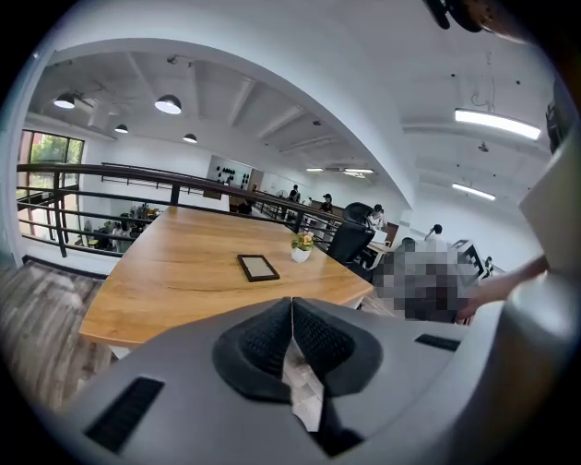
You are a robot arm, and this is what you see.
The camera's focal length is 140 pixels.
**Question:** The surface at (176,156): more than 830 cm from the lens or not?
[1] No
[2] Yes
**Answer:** 1

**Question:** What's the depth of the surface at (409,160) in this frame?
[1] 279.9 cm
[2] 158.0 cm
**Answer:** 1

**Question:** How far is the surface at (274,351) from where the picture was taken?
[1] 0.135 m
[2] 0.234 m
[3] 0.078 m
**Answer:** 3

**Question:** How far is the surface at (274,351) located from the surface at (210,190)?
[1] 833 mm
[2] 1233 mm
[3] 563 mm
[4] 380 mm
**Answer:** 2

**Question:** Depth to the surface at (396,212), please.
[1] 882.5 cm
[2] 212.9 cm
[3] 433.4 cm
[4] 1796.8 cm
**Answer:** 3

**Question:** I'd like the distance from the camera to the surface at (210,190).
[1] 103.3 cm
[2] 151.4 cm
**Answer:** 1

